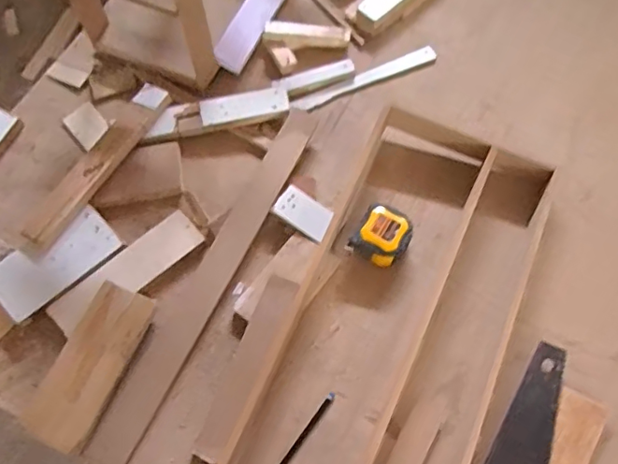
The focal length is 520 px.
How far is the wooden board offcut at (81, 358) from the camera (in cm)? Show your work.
Endpoints: (132, 292), (45, 443)
True size: about 23.4 cm
Size in pixels = sqrt((132 - 45)^2 + (443 - 292)^2) = 174 px
Depth = focal length * true size / size in pixels = 520 * 23.4 / 174 = 69.9 cm
